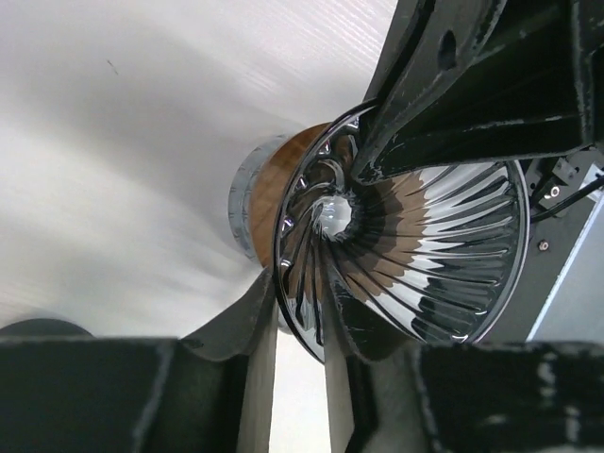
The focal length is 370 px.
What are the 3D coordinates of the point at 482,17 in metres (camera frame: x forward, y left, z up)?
(0.076, -0.037, 0.044)

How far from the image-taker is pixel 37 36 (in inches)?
9.16

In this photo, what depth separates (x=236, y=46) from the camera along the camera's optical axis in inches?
10.49

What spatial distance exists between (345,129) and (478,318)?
0.328 feet

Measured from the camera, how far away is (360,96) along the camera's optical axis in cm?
29.8

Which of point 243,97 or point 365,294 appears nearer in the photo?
point 365,294

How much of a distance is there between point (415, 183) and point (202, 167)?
159 mm

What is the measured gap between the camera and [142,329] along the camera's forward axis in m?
0.277

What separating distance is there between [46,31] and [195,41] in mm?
92

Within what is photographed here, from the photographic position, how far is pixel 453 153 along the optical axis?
0.441 feet

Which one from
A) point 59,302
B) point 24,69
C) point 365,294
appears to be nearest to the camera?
point 365,294

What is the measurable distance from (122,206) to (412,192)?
199 millimetres

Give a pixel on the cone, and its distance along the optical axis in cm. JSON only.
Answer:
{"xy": [415, 245], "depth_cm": 19.0}

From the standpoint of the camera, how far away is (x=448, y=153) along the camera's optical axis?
5.33 inches

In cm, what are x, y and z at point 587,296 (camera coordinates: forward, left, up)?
(40.2, -31.1, -7.4)

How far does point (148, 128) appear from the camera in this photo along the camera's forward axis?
258mm

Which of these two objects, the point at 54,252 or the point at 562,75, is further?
the point at 54,252

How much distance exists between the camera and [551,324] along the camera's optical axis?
0.392 m
